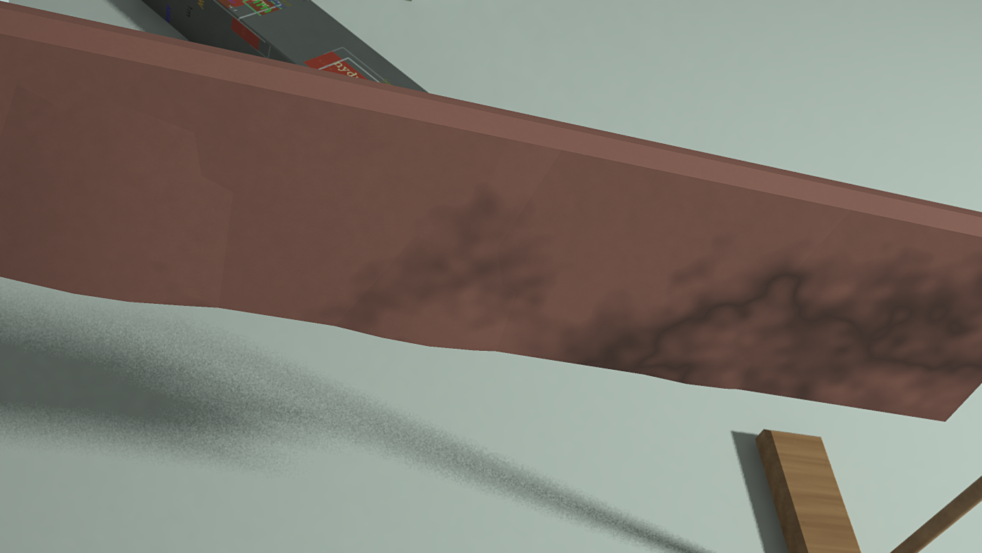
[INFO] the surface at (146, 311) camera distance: 16.0 inches
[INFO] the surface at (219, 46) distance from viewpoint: 20.4 inches
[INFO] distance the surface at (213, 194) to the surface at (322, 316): 1.8 inches
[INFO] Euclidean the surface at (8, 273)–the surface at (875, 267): 8.1 inches
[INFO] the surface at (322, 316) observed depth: 9.8 inches
